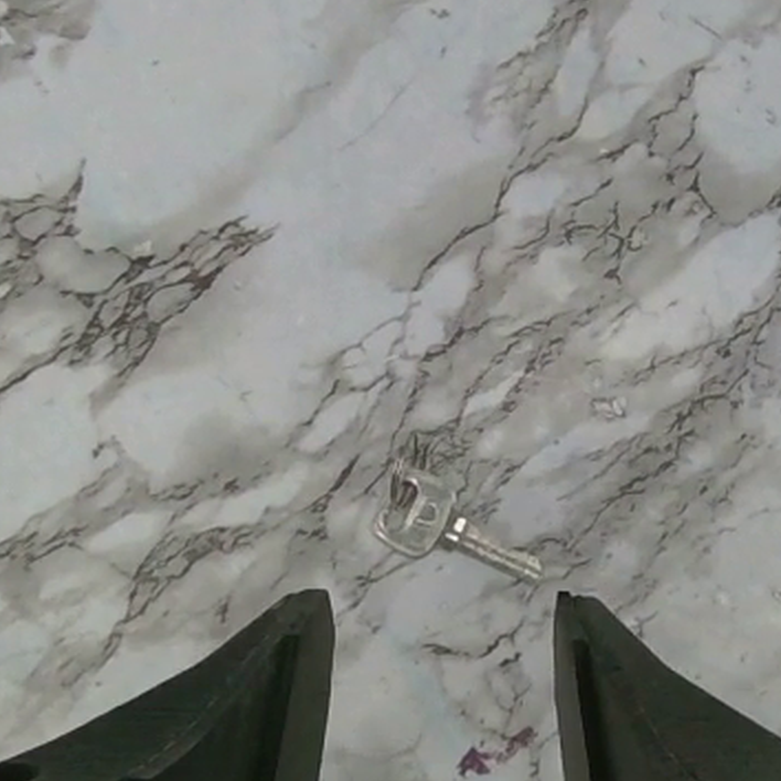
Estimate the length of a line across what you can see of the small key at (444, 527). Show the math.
True size: about 5.1 cm
Edges: (389, 502), (542, 571)
Size in the image = sqrt((542 - 389)^2 + (571 - 502)^2) = 168 px
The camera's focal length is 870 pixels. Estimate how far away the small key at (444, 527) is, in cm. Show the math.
Depth = focal length * true size / size in the image = 870 * 5.1 / 168 = 26.4 cm
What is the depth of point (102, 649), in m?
0.24
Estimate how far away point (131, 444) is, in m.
0.25
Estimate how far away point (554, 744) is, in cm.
26.0
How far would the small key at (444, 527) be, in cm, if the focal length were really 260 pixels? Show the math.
Depth = focal length * true size / size in the image = 260 * 5.1 / 168 = 7.9 cm
